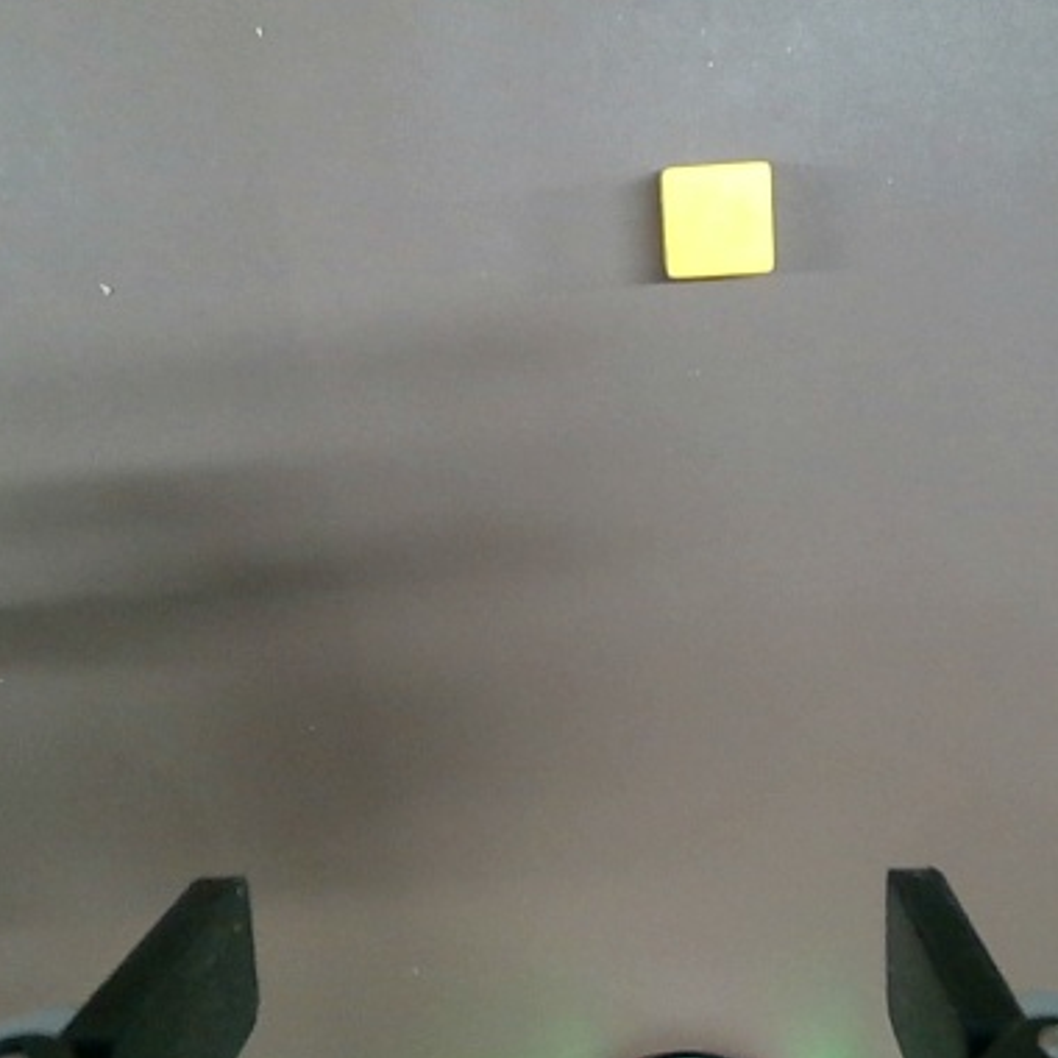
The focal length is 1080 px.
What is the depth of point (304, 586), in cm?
59.1
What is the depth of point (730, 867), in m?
0.642
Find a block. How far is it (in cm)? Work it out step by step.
Pixel: (711, 201)
Endpoints: (716, 165), (716, 277)
Span in pixels = 277 - 165 = 112 px
Real span ≈ 5.0 cm
Depth = focal length × real span / span in pixels = 1080 × 5.0 / 112 = 48.2 cm
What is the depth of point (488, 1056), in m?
0.683
